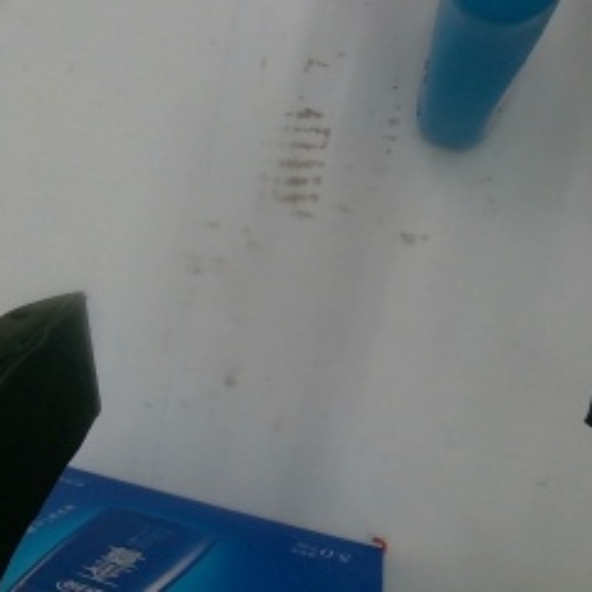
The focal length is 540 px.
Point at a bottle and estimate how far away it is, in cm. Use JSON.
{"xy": [487, 30], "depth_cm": 20.2}
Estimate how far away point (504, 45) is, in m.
0.21
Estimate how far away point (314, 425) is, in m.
0.33
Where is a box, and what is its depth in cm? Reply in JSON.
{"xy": [124, 536], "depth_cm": 27.2}
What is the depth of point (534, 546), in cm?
30.7
